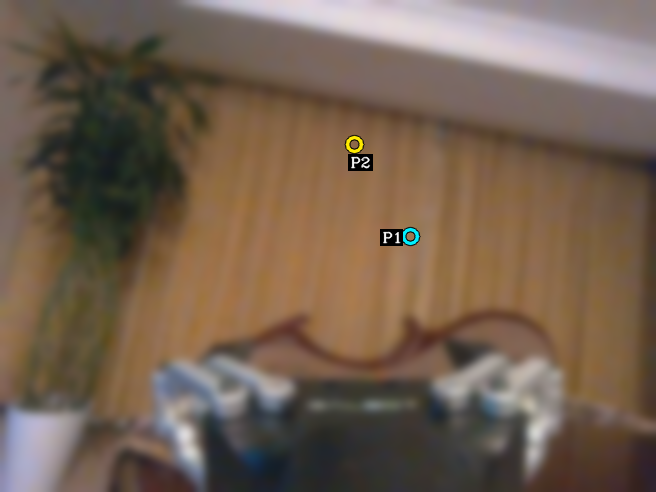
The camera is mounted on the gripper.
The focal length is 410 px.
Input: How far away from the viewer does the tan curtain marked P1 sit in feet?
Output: It's roughly 8.7 feet from the lens.
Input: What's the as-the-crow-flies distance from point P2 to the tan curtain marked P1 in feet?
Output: Roughly 2.4 feet in a straight line.
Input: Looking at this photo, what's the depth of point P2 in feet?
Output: Approximately 8.9 feet.
